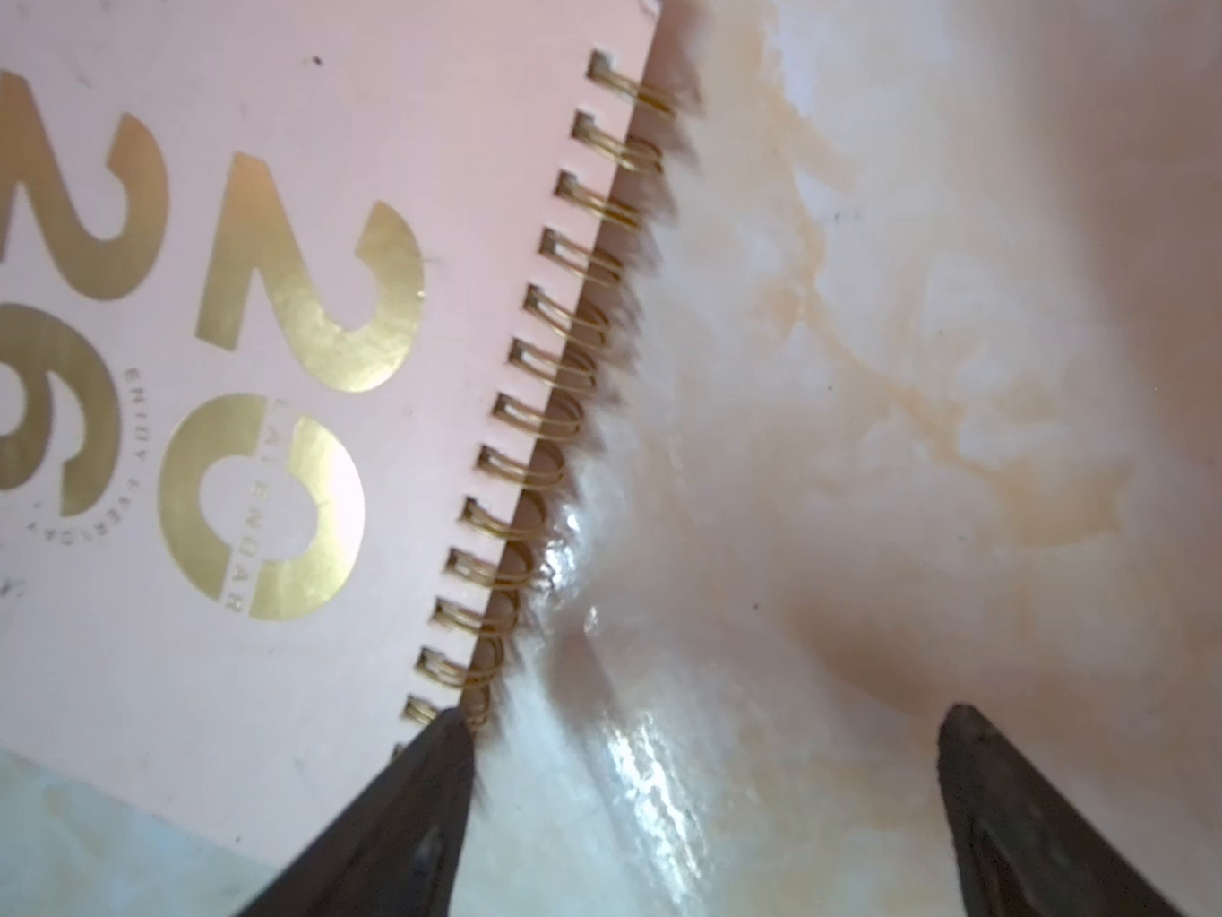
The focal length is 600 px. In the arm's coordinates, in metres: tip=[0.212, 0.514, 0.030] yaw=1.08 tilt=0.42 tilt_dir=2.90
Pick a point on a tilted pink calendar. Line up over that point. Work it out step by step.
Tilted pink calendar: pixel (209, 346)
Where the gripper would land: (708, 705)
Offset right in the picture ~ -0.087 m
Offset up in the picture ~ 0.059 m
Picture right, in the arm's axes = (cos(yaw), sin(yaw)) = (cos(1.08), sin(1.08)) = (0.471, 0.882)
Picture up, in the arm's axes = (-sin(yaw), cos(yaw)) = (-0.882, 0.471)
Move = offset right * picture right + offset up * picture up = -0.087 * (0.471, 0.882) + 0.059 * (-0.882, 0.471) = (-0.093, -0.049) m
Goal = tip + move = (0.212, 0.514) + (-0.093, -0.049) = (0.119, 0.465) m
Length of the move = sqrt((-0.093)**2 + (-0.049)**2) = 0.105 m
Lined up to begin with (within 0.02 m)? 0.105 >= 0.02, so no
